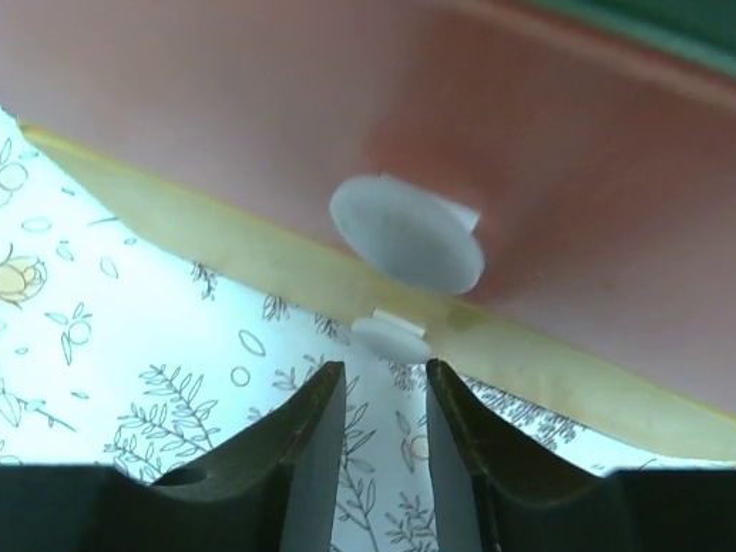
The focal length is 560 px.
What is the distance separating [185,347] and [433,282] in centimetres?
11.4

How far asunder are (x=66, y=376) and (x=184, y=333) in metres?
0.039

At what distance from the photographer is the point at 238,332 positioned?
0.184 m

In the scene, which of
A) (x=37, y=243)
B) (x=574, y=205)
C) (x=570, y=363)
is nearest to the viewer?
(x=574, y=205)

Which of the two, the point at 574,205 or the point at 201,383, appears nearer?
the point at 574,205

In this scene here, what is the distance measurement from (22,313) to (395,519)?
0.138 m

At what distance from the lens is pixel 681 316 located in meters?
0.081

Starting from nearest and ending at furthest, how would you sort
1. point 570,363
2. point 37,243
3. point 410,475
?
point 570,363, point 410,475, point 37,243

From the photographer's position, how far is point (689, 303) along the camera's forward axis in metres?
0.076

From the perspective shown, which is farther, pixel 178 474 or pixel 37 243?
pixel 37 243

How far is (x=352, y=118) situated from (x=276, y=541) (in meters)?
0.051

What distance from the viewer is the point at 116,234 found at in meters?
0.195

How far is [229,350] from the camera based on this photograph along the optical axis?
0.599 feet

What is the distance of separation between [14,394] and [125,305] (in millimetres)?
43

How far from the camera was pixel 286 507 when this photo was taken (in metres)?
0.069

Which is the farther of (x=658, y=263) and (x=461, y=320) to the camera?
(x=461, y=320)

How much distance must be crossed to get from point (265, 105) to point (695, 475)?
0.065 m

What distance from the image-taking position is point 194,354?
18.2 centimetres

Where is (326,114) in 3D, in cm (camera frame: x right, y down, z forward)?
(-0.5, -2.0, 7.2)

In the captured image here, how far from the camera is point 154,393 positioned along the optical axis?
7.03 inches

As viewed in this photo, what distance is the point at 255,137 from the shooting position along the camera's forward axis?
0.279ft

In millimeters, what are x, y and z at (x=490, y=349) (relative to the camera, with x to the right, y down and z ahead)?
(30, 18, 136)

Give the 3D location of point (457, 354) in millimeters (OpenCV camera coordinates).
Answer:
(25, 22, 153)
